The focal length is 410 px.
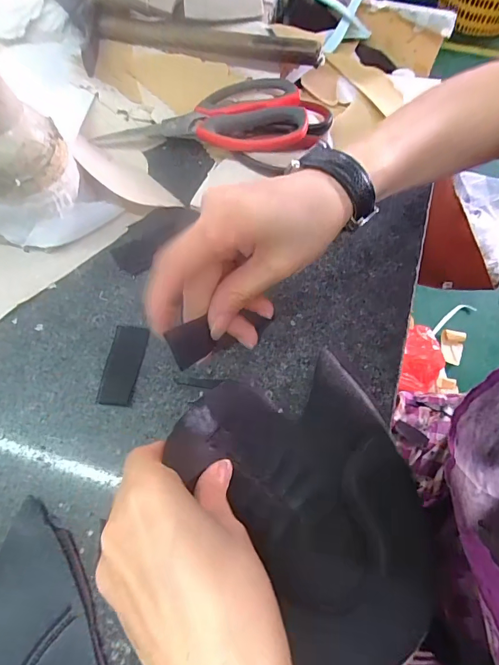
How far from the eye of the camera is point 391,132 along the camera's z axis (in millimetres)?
246

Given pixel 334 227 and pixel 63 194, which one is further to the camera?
pixel 63 194

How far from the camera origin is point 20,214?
30.4cm

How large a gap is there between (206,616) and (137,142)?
14.73 inches

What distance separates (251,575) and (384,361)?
17.8 cm

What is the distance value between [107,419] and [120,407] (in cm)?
1.2

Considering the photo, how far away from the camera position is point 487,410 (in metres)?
0.276

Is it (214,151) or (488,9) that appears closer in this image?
(214,151)

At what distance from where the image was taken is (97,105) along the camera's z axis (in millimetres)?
388

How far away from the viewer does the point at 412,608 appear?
22.3 cm

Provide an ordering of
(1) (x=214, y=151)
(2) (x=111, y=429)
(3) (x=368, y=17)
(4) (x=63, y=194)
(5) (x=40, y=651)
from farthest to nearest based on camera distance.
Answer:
(3) (x=368, y=17)
(1) (x=214, y=151)
(4) (x=63, y=194)
(2) (x=111, y=429)
(5) (x=40, y=651)

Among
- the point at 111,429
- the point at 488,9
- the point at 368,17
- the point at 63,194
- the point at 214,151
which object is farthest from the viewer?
the point at 488,9

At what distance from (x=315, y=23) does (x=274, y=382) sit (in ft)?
1.397

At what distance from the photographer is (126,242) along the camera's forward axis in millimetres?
330

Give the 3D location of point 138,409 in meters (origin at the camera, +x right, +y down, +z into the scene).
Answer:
(-0.075, 0.052, 0.273)

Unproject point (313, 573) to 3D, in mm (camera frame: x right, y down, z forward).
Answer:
(36, 136, 232)

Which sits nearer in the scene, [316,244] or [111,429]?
[316,244]

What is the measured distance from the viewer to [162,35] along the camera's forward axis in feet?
1.285

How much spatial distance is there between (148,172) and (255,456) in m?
0.269

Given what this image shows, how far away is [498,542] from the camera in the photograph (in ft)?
0.931

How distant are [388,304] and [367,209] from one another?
0.353 feet

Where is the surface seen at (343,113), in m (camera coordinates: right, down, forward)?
(0.094, -0.219, 0.403)

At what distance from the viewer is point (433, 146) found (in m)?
0.270
